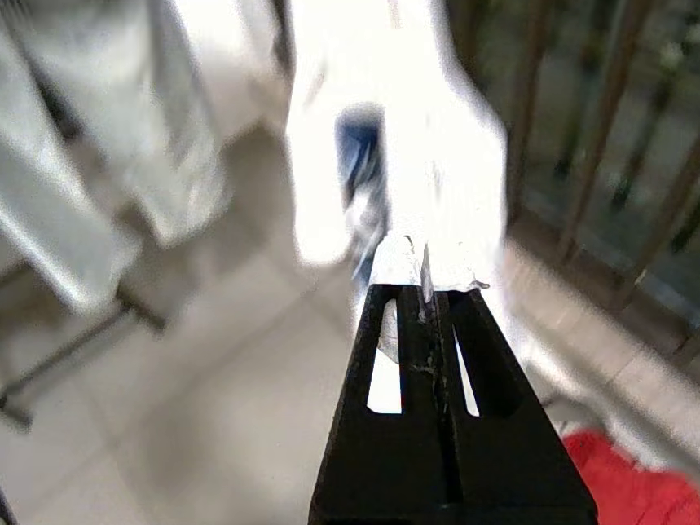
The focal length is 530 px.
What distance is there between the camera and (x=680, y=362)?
2.692 feet

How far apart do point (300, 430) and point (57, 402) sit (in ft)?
2.29

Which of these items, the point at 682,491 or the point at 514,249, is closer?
the point at 682,491

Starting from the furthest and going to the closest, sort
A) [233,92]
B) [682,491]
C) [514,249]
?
[233,92] → [514,249] → [682,491]

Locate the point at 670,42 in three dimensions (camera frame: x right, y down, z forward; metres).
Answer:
(0.354, -0.243, 0.565)

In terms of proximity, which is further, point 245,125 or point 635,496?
point 245,125

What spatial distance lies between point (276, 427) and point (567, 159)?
88.1cm

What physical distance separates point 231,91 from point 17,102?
2.727ft

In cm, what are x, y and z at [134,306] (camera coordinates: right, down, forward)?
(-56.2, 11.3, 139.8)

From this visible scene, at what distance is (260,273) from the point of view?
152.7cm

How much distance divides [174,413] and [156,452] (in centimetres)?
10.0

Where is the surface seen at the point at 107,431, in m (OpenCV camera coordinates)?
(-0.617, 0.430, 1.357)

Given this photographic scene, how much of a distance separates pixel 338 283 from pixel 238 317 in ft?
0.95

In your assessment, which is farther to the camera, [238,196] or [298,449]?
[238,196]

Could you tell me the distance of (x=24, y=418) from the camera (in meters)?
1.40

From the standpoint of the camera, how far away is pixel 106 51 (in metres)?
0.78

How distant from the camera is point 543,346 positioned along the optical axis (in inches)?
39.50

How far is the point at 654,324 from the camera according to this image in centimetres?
84.8

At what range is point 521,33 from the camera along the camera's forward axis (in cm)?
72.9

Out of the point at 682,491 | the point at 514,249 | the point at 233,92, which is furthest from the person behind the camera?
the point at 233,92

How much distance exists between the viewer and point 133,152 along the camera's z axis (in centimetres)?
93.9

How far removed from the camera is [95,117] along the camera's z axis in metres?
0.86

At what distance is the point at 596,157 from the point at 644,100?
0.420ft
